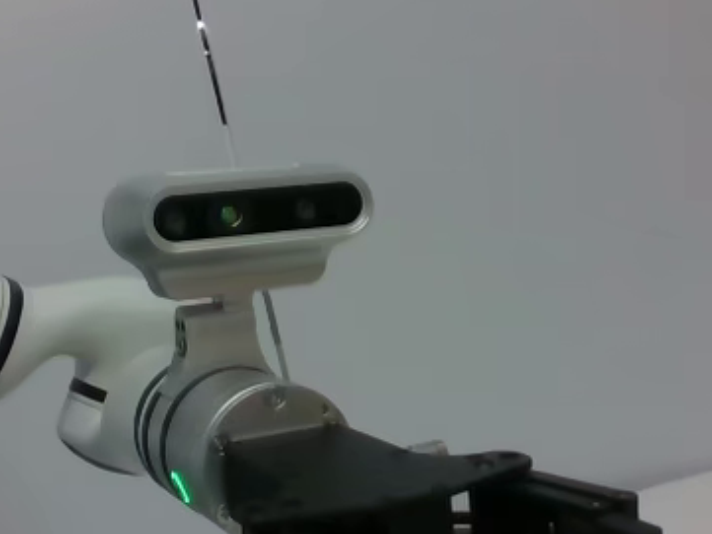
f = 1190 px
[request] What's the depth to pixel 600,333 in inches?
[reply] 36
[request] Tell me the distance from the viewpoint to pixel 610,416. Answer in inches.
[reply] 36
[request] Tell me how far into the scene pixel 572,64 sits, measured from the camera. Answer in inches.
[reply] 36
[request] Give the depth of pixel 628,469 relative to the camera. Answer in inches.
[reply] 36
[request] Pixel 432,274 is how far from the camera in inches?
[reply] 35
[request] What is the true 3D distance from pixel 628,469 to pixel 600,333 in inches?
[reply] 4
